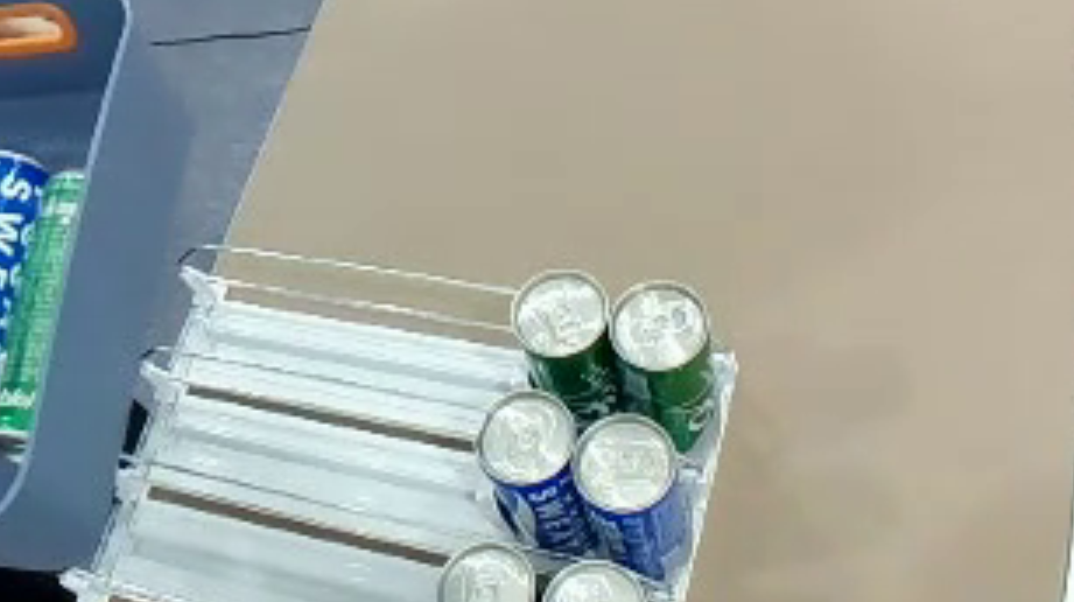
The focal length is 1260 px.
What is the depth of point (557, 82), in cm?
88.6
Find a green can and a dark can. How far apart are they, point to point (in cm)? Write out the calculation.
Green can: pixel (561, 313), depth ≈ 65.3 cm
Dark can: pixel (659, 327), depth ≈ 63.7 cm
Offset across the image ≈ 5.0 cm
Depth offset = 65.3 − 63.7 = 1.6 cm
Distance = √(offset across the image² + depth offset²) = √(5.0² + 1.6²) = 5.2 cm
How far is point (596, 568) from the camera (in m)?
0.61
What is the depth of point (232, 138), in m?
2.11
